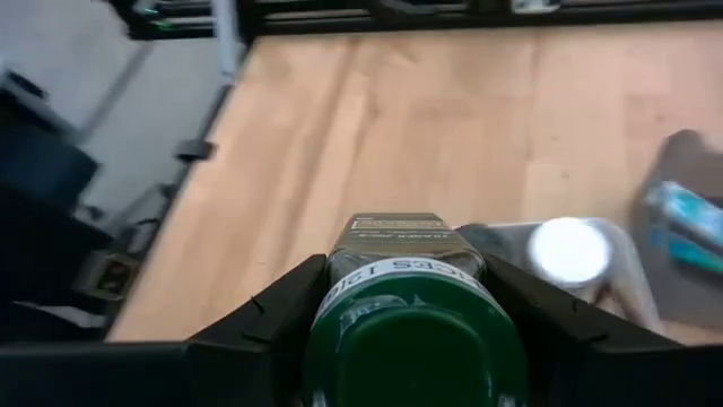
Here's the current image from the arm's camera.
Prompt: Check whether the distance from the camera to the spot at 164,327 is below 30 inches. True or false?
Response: true

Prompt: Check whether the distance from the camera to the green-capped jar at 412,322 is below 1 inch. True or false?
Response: false

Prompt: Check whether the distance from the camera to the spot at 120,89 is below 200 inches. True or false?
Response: true

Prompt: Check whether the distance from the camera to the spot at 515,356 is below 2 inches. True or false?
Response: false

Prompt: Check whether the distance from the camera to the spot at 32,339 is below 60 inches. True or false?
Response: true

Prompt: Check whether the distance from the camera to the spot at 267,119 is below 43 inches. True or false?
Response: true

